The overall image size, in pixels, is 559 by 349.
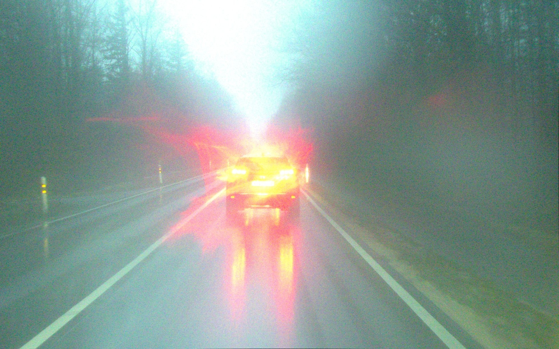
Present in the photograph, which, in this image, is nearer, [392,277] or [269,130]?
[392,277]

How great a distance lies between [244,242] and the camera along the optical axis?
2235cm

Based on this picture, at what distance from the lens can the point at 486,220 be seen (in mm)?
25081

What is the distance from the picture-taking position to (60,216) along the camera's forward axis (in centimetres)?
2728

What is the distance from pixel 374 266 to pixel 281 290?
327 inches

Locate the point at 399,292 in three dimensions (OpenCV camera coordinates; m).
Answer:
(1.39, 1.38, 11.35)

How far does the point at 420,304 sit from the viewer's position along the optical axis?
10495 mm

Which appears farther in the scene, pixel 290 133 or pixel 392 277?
pixel 290 133

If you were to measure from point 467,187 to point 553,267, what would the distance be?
34.3 metres

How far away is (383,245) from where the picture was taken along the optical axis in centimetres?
1706

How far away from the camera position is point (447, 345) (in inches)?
324

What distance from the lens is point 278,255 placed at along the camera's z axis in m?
22.4

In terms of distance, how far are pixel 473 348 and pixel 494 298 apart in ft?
11.7

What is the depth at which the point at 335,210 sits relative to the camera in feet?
74.1

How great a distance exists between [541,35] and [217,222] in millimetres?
12523

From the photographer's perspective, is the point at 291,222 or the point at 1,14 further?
the point at 1,14

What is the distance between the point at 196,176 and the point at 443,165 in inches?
1149

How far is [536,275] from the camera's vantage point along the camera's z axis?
6512 millimetres

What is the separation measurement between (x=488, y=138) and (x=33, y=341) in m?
32.0

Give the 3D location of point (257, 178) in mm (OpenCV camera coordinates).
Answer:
(-443, 171, 22370)

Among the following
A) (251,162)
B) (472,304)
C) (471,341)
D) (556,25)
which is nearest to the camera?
(471,341)

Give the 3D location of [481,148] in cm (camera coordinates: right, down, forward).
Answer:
(782, -86, 3823)

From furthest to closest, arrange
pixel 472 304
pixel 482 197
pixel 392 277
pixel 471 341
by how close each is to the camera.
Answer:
pixel 482 197 > pixel 392 277 > pixel 472 304 > pixel 471 341
